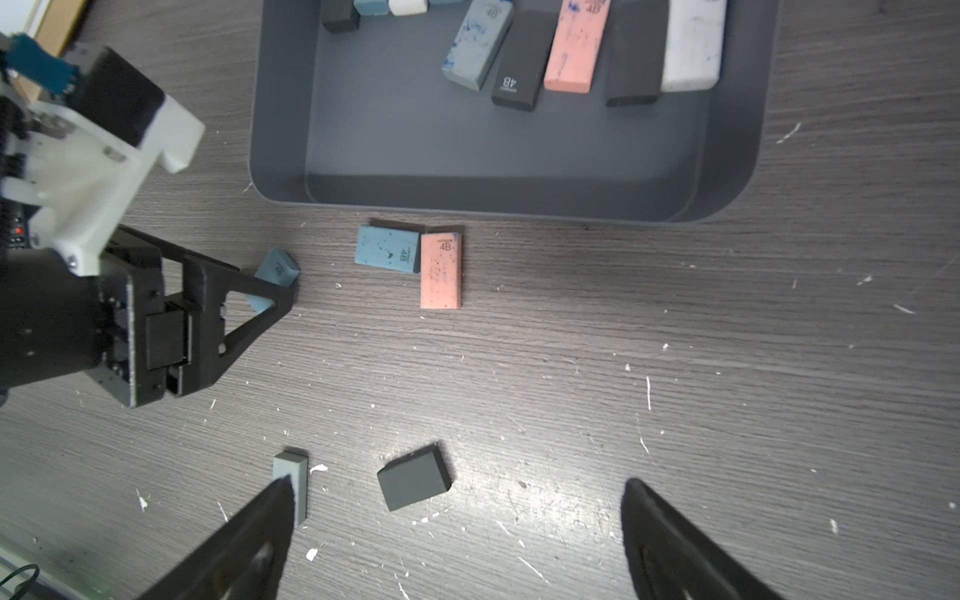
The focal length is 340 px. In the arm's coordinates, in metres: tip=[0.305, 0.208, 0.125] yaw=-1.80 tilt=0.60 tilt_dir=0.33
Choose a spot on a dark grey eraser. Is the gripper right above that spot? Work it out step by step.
Dark grey eraser: at (414, 478)
Where the gripper would land: (530, 401)
Gap right in the image ≈ -0.071 m
Gap up in the image ≈ -0.048 m
Image right, in the arm's axes = (cos(yaw), sin(yaw)) = (cos(-1.80), sin(-1.80)) = (-0.227, -0.974)
Image up, in the arm's axes = (-sin(yaw), cos(yaw)) = (0.974, -0.227)
Move = gap right × image right + gap up × image up = -0.071 × (-0.227, -0.974) + (-0.048) × (0.974, -0.227) = (-0.031, 0.080) m
New position = tip + move = (0.305, 0.208) + (-0.031, 0.080) = (0.274, 0.288) m
Length of the move = √((-0.031)² + 0.080²) = 0.086 m
Lined up (within 0.02 m)? 0.086 ≥ 0.02, so no
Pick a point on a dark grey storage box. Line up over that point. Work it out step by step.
Dark grey storage box: at (519, 155)
Where the gripper would land: (530, 401)
Gap right in the image ≈ -0.006 m
Gap up in the image ≈ 0.136 m
Image right, in the arm's axes = (cos(yaw), sin(yaw)) = (cos(-1.80), sin(-1.80)) = (-0.227, -0.974)
Image up, in the arm's axes = (-sin(yaw), cos(yaw)) = (0.974, -0.227)
Move = gap right × image right + gap up × image up = -0.006 × (-0.227, -0.974) + 0.136 × (0.974, -0.227) = (0.134, -0.025) m
New position = tip + move = (0.305, 0.208) + (0.134, -0.025) = (0.439, 0.183) m
Length of the move = √(0.134² + (-0.025)²) = 0.136 m
Already lined up (within 0.02 m)? 0.136 ≥ 0.02, so no
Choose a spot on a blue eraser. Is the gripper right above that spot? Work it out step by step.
Blue eraser: at (386, 249)
Where the gripper would land: (530, 401)
Gap right in the image ≈ -0.090 m
Gap up in the image ≈ 0.086 m
Image right, in the arm's axes = (cos(yaw), sin(yaw)) = (cos(-1.80), sin(-1.80)) = (-0.227, -0.974)
Image up, in the arm's axes = (-sin(yaw), cos(yaw)) = (0.974, -0.227)
Move = gap right × image right + gap up × image up = -0.090 × (-0.227, -0.974) + 0.086 × (0.974, -0.227) = (0.104, 0.068) m
New position = tip + move = (0.305, 0.208) + (0.104, 0.068) = (0.409, 0.276) m
Length of the move = √(0.104² + 0.068²) = 0.124 m
Lined up (within 0.02 m)? 0.124 ≥ 0.02, so no
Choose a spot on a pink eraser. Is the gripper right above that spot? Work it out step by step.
Pink eraser: at (440, 270)
Where the gripper would land: (530, 401)
Gap right in the image ≈ -0.053 m
Gap up in the image ≈ 0.072 m
Image right, in the arm's axes = (cos(yaw), sin(yaw)) = (cos(-1.80), sin(-1.80)) = (-0.227, -0.974)
Image up, in the arm's axes = (-sin(yaw), cos(yaw)) = (0.974, -0.227)
Move = gap right × image right + gap up × image up = -0.053 × (-0.227, -0.974) + 0.072 × (0.974, -0.227) = (0.082, 0.035) m
New position = tip + move = (0.305, 0.208) + (0.082, 0.035) = (0.387, 0.243) m
Length of the move = √(0.082² + 0.035²) = 0.089 m
Lined up (within 0.02 m)? 0.089 ≥ 0.02, so no
